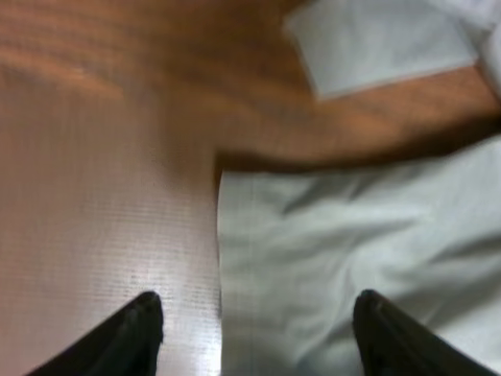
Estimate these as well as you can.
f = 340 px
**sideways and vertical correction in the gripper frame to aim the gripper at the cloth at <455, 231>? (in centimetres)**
12.9 right, 5.0 down

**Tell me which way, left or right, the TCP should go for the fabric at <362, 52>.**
right

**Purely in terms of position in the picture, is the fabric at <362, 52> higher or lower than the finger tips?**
higher

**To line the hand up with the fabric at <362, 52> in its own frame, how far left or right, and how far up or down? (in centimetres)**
6.0 right, 5.7 up

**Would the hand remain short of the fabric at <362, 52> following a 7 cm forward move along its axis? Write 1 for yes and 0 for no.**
1

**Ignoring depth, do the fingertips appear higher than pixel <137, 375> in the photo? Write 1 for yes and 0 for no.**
1

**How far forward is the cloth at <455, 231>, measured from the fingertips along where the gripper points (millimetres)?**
116

